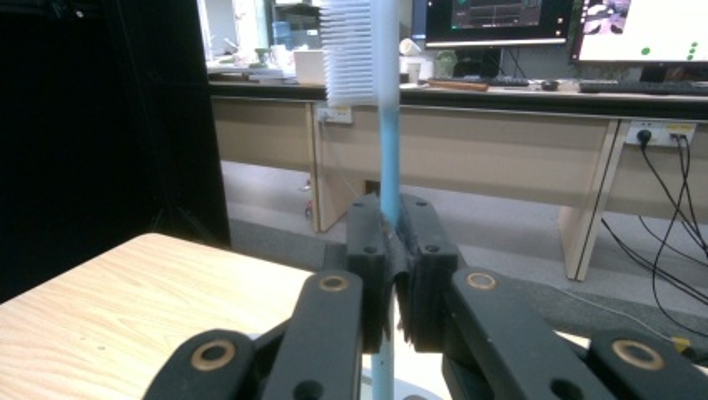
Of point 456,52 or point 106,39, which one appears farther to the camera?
point 456,52

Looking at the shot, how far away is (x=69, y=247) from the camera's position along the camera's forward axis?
1.21 meters

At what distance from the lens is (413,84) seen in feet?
4.81

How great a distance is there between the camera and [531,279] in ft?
4.71

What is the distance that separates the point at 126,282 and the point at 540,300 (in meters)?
1.33

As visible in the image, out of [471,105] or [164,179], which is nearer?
[471,105]

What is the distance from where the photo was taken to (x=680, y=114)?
772 mm

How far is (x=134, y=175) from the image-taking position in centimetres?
135.9

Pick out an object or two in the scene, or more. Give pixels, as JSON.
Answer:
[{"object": "light blue handle", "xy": [388, 157]}]

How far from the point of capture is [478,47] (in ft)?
5.08

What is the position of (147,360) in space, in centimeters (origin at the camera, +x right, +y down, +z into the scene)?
(-20.4, 16.0, 35.7)

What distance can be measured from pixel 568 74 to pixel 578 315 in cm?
100.4

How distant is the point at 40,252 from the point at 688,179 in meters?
2.02

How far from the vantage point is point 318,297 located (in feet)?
0.21

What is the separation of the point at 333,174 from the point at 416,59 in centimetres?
63.6

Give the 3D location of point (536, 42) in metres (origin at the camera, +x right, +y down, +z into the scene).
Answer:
(0.736, -0.633, 1.447)

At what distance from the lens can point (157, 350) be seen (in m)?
0.37

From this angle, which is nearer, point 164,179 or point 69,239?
point 69,239
